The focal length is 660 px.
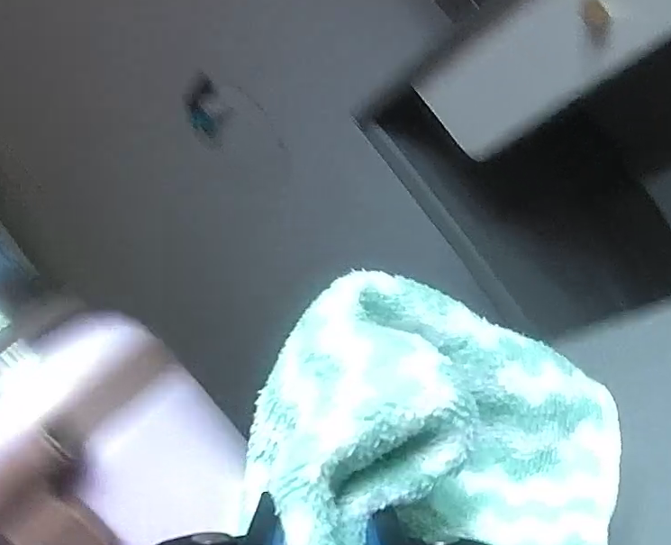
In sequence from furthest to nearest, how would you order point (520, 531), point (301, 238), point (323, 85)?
1. point (301, 238)
2. point (323, 85)
3. point (520, 531)

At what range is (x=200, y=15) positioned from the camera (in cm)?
193.9

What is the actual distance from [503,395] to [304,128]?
189.1 cm

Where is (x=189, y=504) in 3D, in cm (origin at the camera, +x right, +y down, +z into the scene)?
(-3.5, 5.5, 14.9)

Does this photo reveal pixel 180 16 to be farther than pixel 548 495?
Yes

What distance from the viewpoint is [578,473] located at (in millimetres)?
134

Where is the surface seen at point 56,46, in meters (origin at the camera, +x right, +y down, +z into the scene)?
(-1.149, -0.974, 2.509)

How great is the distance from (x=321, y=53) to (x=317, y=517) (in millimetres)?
1771

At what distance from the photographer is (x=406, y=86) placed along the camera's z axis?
0.869 metres

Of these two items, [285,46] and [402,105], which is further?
[285,46]

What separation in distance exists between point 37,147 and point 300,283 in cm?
170.1

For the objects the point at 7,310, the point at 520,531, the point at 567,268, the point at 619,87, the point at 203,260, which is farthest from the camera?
the point at 203,260

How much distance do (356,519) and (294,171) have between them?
2.024 metres

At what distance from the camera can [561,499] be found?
131 mm

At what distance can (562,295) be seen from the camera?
1.058 meters

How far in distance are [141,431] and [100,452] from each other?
1.1 cm

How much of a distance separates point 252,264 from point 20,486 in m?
2.405

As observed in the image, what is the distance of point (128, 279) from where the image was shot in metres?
3.299

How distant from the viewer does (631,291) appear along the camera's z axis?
1190 mm

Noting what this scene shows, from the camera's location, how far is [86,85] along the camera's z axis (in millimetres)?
2537

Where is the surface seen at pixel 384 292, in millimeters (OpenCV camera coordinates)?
(9, 4, 127)

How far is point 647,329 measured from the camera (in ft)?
1.137

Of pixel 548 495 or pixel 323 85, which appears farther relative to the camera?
pixel 323 85
